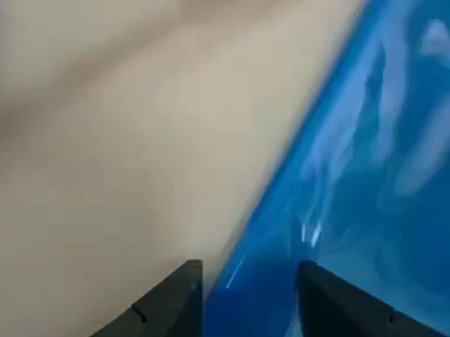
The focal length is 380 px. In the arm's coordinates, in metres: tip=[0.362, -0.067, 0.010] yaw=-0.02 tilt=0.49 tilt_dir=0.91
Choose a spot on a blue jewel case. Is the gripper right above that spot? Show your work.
Blue jewel case: pixel (436, 198)
Spot straight below the gripper: (243, 275)
Gap right in the picture ≈ 0.073 m
Gap up in the picture ≈ 0.025 m
Picture right, in the arm's axes = (cos(yaw), sin(yaw)) = (cos(-0.02), sin(-0.02)) = (1.000, -0.020)
Picture up, in the arm's axes = (-sin(yaw), cos(yaw)) = (0.020, 1.000)
Move = gap right × picture right + gap up × picture up = 0.073 × (1.000, -0.020) + 0.025 × (0.020, 1.000) = (0.073, 0.024) m
New position = tip + move = (0.362, -0.067) + (0.073, 0.024) = (0.435, -0.043) m
Distance to move = √(0.073² + 0.024²) = 0.077 m
Lined up (within 0.02 m)? 0.077 ≥ 0.02, so no
